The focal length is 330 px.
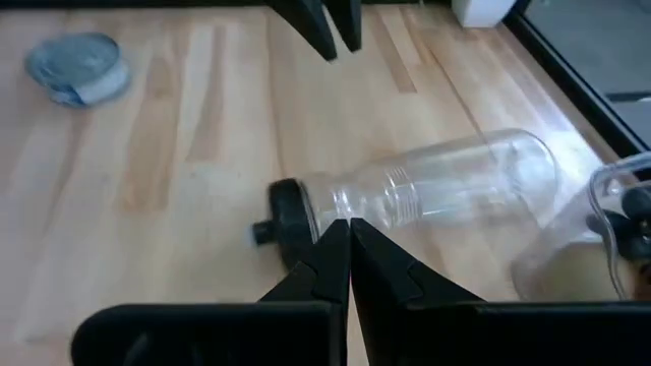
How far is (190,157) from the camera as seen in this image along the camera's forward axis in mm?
309

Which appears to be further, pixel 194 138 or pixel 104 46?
pixel 104 46

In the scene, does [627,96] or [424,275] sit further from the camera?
[627,96]

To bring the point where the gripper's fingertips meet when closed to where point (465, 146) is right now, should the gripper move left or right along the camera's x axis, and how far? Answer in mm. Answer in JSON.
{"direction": "right", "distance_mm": 97}

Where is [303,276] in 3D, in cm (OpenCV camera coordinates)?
(-0.4, 2.0, 6.8)

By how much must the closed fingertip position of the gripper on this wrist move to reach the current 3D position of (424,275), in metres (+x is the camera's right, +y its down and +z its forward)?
(0.010, 0.001, -0.041)

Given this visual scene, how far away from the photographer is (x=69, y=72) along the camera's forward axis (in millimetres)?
323

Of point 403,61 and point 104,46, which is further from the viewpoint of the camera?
point 403,61

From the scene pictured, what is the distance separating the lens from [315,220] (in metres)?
0.207

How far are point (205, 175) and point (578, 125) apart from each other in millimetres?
402

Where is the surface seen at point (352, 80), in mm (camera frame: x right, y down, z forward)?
(34, -116, 388)

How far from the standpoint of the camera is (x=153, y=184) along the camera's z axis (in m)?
0.288

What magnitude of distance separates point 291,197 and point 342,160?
116 millimetres

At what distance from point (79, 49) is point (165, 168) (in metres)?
0.175

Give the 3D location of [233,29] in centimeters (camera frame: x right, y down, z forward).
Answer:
(-12.0, -19.8, 43.7)

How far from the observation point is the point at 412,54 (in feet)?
1.404

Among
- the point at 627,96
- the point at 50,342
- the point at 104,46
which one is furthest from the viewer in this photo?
the point at 627,96

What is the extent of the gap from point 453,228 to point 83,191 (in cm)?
31.6

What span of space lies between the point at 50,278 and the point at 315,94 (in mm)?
286

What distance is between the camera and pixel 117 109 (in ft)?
1.113

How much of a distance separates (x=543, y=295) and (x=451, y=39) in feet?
1.155

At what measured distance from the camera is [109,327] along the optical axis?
0.111 feet

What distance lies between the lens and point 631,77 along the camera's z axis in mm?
1889

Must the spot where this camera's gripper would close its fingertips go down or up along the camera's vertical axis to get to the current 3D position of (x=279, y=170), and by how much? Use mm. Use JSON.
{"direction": "up", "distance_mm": 27}

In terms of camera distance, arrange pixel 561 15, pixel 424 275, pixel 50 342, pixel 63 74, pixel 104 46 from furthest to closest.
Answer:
pixel 561 15 > pixel 104 46 > pixel 63 74 > pixel 50 342 > pixel 424 275

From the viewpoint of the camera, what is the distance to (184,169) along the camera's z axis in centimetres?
30.0

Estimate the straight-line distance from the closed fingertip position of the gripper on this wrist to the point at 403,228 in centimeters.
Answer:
18.0
